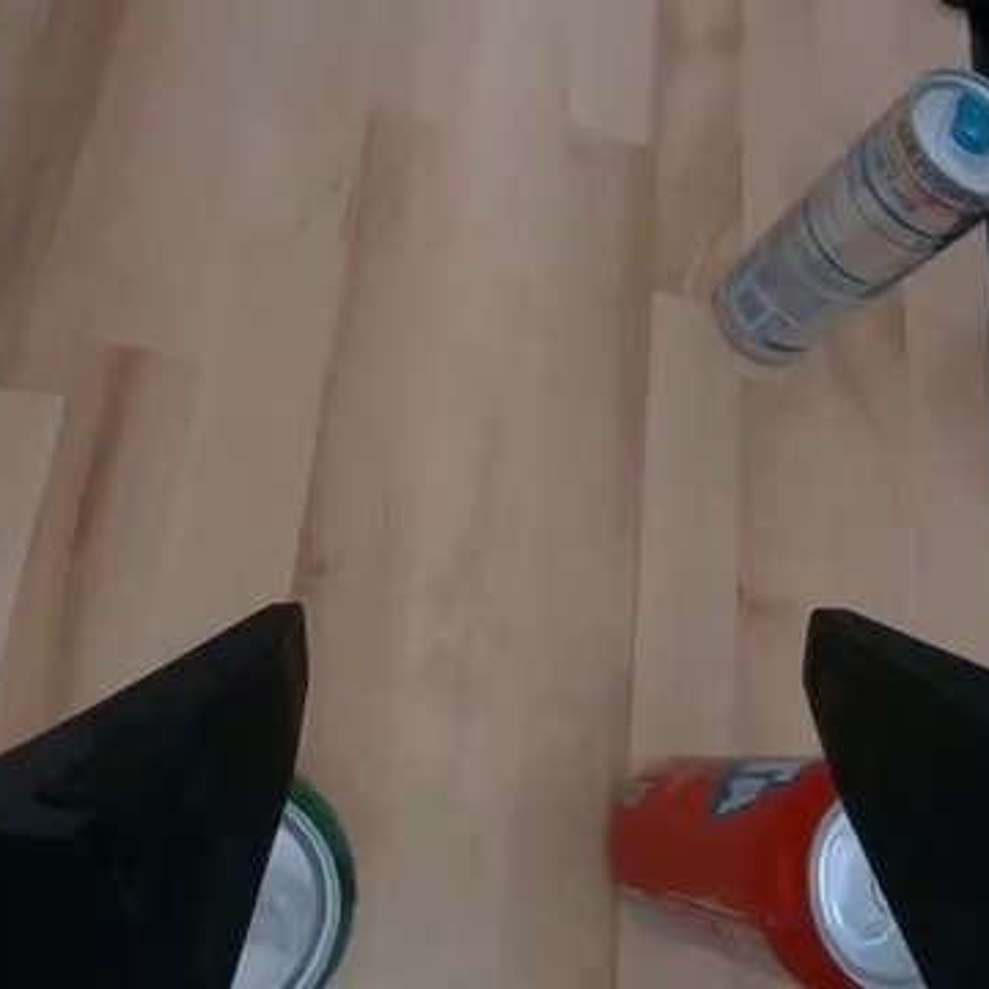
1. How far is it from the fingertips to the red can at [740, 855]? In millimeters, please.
The straight-line distance between the gripper tips and the red can at [740, 855] is 174 mm.
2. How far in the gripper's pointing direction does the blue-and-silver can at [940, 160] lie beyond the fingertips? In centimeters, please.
To be level with the blue-and-silver can at [940, 160], the gripper must still advance 22.2 cm.
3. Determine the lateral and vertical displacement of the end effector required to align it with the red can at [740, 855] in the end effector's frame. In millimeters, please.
In the gripper's own frame, pointing the fingers straight at the red can at [740, 855] calls for a shift of 58 mm to the right and 125 mm down.
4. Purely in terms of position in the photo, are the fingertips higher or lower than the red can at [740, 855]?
The fingertips are higher in the photo.
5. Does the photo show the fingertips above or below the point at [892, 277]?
The fingertips appear below the point at [892, 277] in the photo.
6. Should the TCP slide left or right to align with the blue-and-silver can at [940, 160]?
From the hand's current position, the blue-and-silver can at [940, 160] is to the right.
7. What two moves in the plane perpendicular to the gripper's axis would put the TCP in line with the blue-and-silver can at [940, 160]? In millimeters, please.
The alignment correction needed for the blue-and-silver can at [940, 160] in the gripper's own frame is 138 mm to the right and 63 mm up.
